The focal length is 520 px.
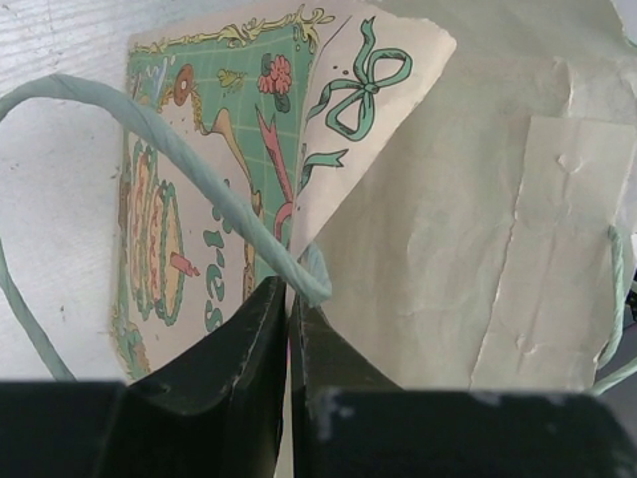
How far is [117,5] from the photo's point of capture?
0.32 meters

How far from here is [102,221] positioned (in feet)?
1.15

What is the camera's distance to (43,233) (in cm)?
33.6

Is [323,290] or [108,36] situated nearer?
[323,290]

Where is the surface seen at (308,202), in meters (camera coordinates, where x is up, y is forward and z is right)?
(0.008, 0.120, -0.002)

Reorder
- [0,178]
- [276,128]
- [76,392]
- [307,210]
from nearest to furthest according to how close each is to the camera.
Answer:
[76,392] → [307,210] → [276,128] → [0,178]

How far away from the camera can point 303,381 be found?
0.08 m

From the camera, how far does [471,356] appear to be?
0.818 feet

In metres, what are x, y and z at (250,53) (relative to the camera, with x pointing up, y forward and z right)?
(0.058, 0.163, -0.022)

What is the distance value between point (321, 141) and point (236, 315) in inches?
1.76

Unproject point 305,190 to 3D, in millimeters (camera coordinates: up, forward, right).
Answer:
(11, 121, -3)

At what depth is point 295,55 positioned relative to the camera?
14.1 cm

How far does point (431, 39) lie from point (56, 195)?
28.9cm

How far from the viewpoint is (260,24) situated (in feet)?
0.53

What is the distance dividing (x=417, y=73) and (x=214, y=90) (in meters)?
0.08

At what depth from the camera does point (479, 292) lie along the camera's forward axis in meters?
0.25

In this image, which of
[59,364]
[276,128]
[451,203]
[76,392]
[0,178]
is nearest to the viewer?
[76,392]

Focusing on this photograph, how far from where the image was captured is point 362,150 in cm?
12.2

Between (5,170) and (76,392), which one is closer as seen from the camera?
(76,392)

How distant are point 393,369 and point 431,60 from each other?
0.17m

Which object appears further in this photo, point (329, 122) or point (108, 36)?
point (108, 36)

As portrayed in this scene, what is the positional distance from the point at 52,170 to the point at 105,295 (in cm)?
9.3

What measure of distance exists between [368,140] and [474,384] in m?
0.17
